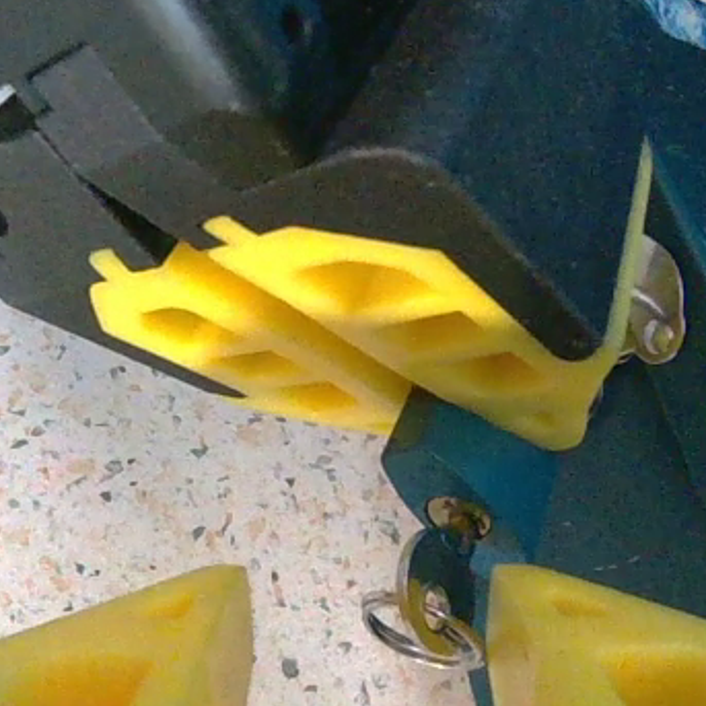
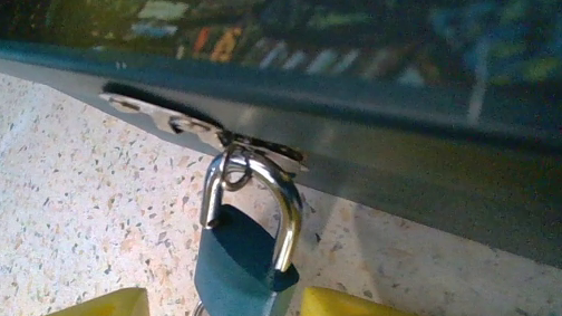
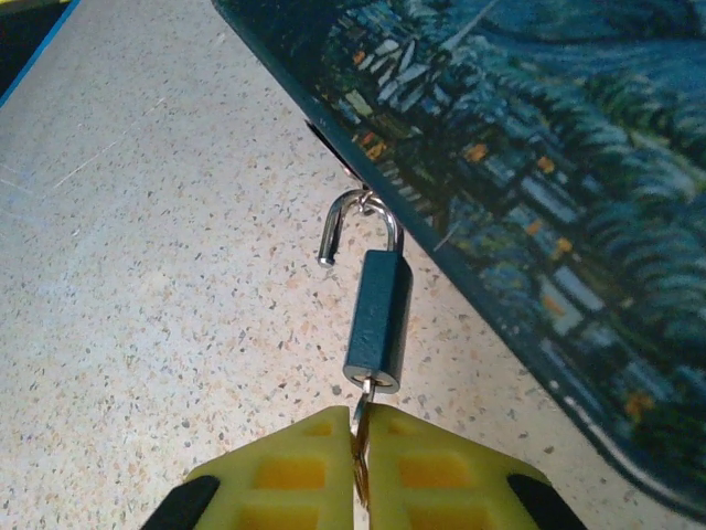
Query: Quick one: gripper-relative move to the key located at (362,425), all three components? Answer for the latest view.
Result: Move 0.000 metres right, 0.009 metres up and 0.007 metres back.
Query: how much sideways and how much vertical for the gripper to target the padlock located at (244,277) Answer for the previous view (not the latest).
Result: 0.004 metres right and 0.010 metres up in the gripper frame.
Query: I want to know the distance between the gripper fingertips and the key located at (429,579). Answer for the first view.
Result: About 0.008 metres from the key located at (429,579).
